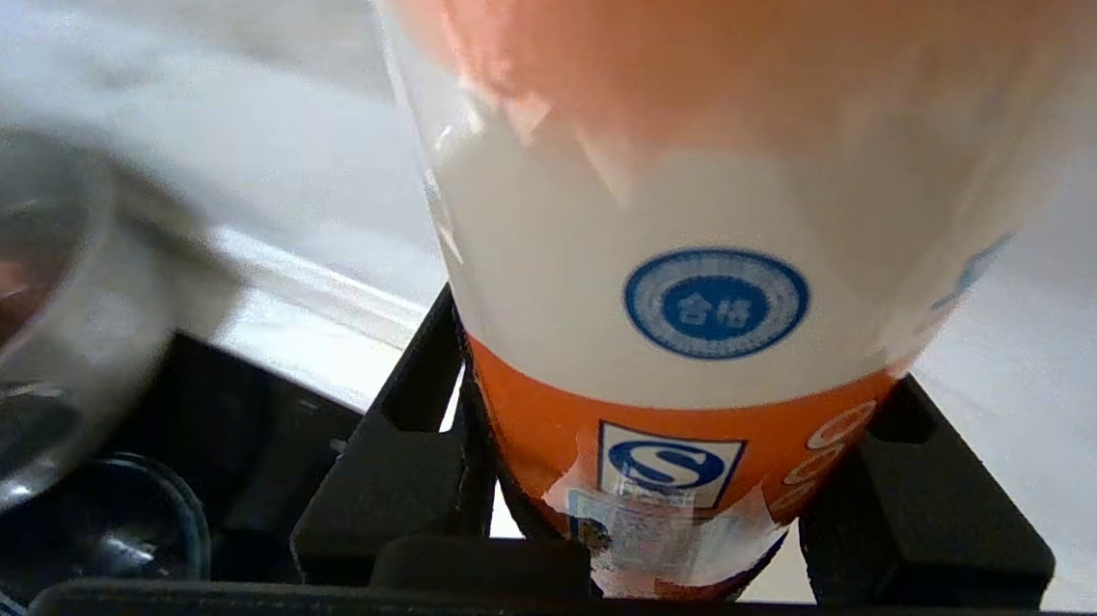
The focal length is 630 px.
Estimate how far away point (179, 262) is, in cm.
48.6
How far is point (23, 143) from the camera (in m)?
0.39
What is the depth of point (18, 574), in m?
0.35
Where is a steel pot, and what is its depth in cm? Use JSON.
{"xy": [64, 308], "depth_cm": 33.6}
